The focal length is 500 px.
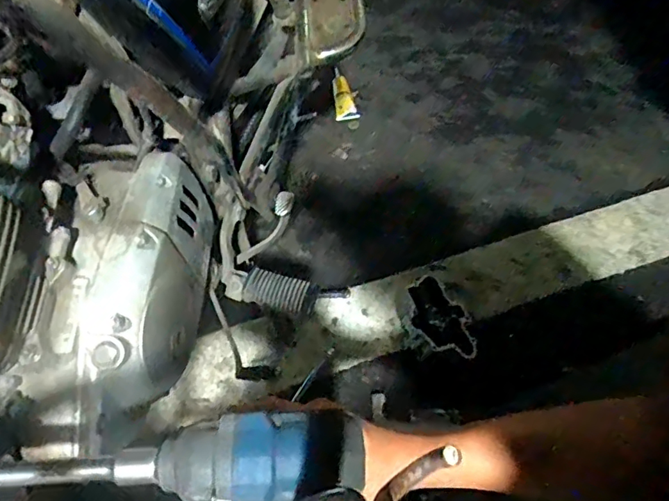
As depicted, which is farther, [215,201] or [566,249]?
[566,249]

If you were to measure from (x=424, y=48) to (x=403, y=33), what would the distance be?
0.297 feet

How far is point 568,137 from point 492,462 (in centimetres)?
95.4

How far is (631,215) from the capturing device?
3.519 feet

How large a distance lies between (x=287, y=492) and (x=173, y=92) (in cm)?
38.3

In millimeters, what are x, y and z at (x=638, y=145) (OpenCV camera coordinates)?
(701, -242, 1147)

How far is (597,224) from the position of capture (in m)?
1.074

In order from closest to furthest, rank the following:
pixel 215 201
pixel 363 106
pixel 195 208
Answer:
pixel 195 208, pixel 215 201, pixel 363 106

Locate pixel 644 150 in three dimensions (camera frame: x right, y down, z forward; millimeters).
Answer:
(725, -234, 1164)

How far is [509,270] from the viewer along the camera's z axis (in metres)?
0.990

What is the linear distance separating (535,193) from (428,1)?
494 mm

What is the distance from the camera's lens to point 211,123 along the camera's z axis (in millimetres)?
605

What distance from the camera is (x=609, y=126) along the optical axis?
1.085 metres

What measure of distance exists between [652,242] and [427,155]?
50.9cm

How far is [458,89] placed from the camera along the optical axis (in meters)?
1.222

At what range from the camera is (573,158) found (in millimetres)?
1171

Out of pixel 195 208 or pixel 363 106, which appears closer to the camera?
pixel 195 208

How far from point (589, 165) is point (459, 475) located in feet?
3.242

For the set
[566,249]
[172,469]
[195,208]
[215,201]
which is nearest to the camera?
[172,469]

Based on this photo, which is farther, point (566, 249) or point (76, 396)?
point (566, 249)

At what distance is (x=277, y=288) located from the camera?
64.4 cm

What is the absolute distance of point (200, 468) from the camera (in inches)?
12.82

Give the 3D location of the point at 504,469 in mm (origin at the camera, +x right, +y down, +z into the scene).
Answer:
(136, 176, 403)
